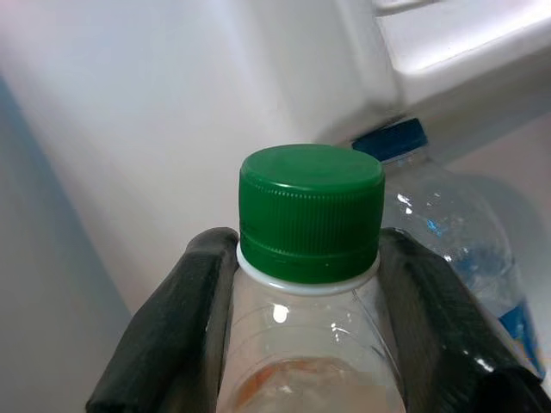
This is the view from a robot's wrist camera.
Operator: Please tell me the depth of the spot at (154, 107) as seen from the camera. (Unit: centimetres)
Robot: The camera is separated from the spot at (154, 107) by 14.1 centimetres.
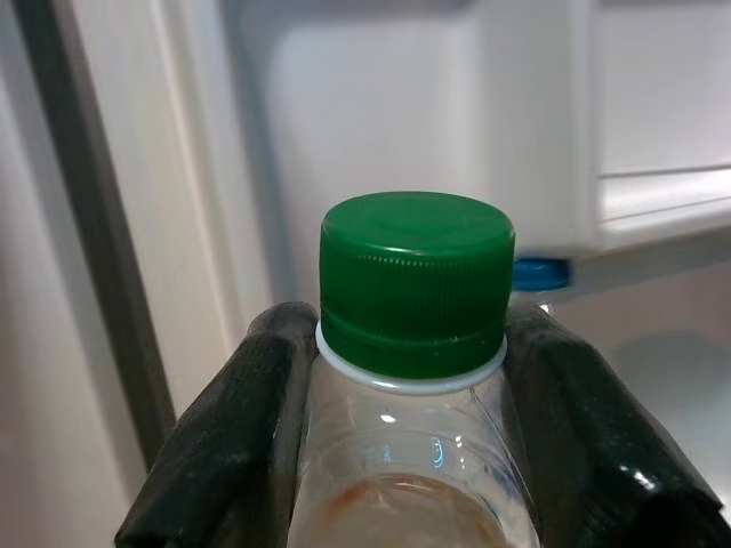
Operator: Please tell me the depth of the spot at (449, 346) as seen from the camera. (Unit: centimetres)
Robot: The camera is separated from the spot at (449, 346) by 6.8 centimetres.
